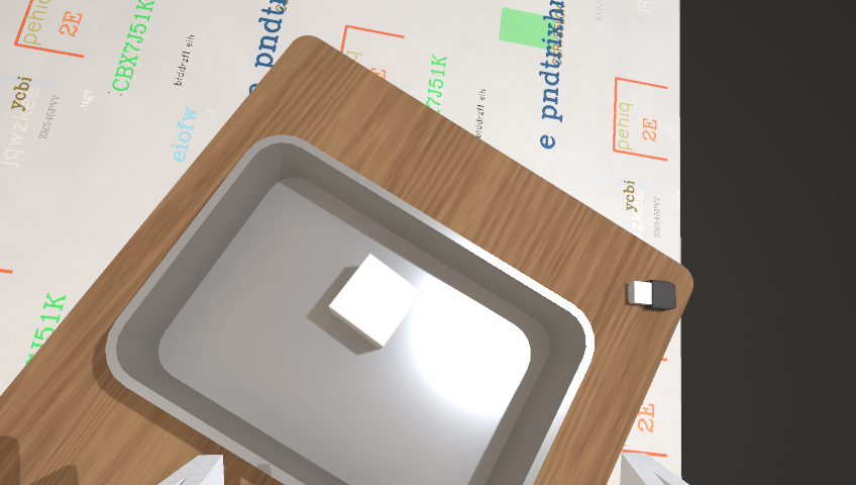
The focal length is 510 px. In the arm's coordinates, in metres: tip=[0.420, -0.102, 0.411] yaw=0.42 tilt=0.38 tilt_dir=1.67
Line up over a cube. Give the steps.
Cube: pixel (375, 301)
Spot straight below the gripper: (374, 394)
Gap right in the image ≈ -0.003 m
Gap up in the image ≈ 0.069 m
Image right, in the arm's axes = (cos(yaw), sin(yaw)) = (cos(0.42), sin(0.42)) = (0.913, 0.408)
Image up, in the arm's axes = (-sin(yaw), cos(yaw)) = (-0.408, 0.913)
Move = gap right · image right + gap up · image up = -0.003 · (0.913, 0.408) + 0.069 · (-0.408, 0.913) = (-0.031, 0.062) m
New position = tip + move = (0.420, -0.102) + (-0.031, 0.062) = (0.389, -0.040) m
Length of the move = √((-0.031)² + 0.062²) = 0.069 m
Lined up before the move (within 0.02 m)? 0.069 ≥ 0.02, so no
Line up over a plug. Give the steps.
Plug: pixel (653, 294)
Spot straight below the gripper: (374, 394)
Gap right in the image ≈ 0.245 m
Gap up in the image ≈ 0.085 m
Image right, in the arm's axes = (cos(yaw), sin(yaw)) = (cos(0.42), sin(0.42)) = (0.913, 0.408)
Image up, in the arm's axes = (-sin(yaw), cos(yaw)) = (-0.408, 0.913)
Move = gap right · image right + gap up · image up = 0.245 · (0.913, 0.408) + 0.085 · (-0.408, 0.913) = (0.189, 0.178) m
New position = tip + move = (0.420, -0.102) + (0.189, 0.178) = (0.609, 0.076) m
Length of the move = √(0.189² + 0.178²) = 0.260 m
Lined up before the move (within 0.02 m)? 0.260 ≥ 0.02, so no
